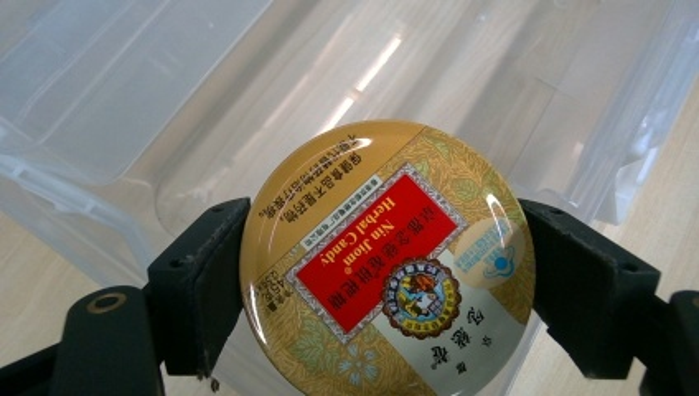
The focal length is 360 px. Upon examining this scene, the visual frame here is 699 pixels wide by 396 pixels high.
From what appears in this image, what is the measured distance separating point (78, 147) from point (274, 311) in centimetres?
21.8

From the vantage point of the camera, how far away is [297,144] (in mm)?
223

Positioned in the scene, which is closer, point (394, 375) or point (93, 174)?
point (394, 375)

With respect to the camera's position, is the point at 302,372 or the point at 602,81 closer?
the point at 302,372

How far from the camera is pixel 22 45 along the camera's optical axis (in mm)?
240

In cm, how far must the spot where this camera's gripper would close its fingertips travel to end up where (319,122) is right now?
13.0

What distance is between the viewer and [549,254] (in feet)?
0.271

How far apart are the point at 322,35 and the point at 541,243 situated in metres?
0.209

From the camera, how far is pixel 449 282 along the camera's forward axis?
0.078 metres

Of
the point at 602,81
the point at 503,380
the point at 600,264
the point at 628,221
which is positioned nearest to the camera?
the point at 600,264

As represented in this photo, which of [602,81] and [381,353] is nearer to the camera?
[381,353]

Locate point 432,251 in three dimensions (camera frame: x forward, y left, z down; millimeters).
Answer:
(79, -18, 12)

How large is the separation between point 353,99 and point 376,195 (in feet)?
0.536

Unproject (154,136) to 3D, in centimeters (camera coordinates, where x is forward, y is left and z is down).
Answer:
(22.4, 12.3, -3.9)

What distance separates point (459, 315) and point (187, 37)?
0.252 metres

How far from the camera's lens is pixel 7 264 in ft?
0.669

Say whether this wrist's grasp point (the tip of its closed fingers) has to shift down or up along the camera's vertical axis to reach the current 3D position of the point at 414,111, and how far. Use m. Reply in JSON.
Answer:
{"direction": "up", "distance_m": 0.063}

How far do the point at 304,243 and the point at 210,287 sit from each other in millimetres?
21

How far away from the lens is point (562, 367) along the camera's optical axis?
0.193 m

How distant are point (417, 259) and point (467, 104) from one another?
0.180 meters

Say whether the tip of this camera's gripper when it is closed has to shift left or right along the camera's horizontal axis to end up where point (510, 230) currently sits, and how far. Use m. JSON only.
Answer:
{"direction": "right", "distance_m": 0.027}

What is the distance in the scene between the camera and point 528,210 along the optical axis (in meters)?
0.090

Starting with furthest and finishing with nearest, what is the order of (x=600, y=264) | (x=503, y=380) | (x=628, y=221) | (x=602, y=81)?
1. (x=602, y=81)
2. (x=628, y=221)
3. (x=503, y=380)
4. (x=600, y=264)

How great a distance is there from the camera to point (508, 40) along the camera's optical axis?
0.799ft

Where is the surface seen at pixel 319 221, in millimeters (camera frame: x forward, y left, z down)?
(80, 7, 5)

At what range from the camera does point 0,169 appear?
218mm

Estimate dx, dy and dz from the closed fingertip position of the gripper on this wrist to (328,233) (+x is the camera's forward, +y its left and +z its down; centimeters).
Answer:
(-3.4, 1.4, 0.0)
